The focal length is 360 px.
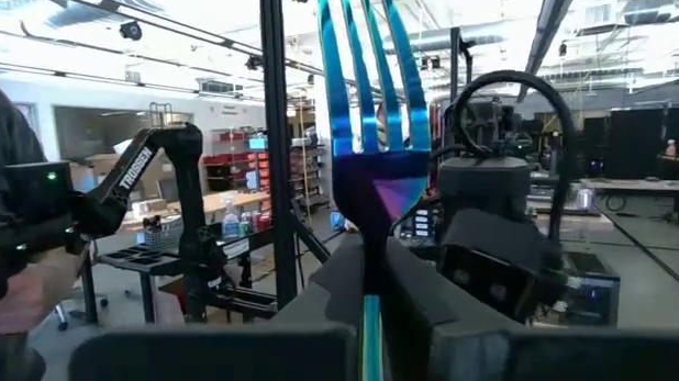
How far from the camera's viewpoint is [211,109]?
5.145 m

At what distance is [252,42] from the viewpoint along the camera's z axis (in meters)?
4.554

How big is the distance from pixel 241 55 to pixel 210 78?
1.850 ft

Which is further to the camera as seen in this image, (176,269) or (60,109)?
(60,109)

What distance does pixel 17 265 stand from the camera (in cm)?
48.9

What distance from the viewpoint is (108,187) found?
0.586 m

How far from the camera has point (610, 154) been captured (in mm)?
4480

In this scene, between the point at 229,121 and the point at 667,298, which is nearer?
the point at 667,298

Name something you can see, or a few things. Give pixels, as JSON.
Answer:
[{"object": "fork", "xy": [371, 116]}]

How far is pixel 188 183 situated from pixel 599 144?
5.280 m

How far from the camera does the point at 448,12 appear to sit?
13.622 feet

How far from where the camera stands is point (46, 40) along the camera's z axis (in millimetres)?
4099

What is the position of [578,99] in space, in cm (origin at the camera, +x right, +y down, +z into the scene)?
(319.3, -121.8, 474.4)

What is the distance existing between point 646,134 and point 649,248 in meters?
1.425

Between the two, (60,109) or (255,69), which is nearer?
(60,109)

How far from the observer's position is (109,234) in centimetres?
58.7

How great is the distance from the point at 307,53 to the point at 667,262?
4885mm

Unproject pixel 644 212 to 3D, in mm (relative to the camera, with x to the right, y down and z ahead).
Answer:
(4198, 304, 4884)
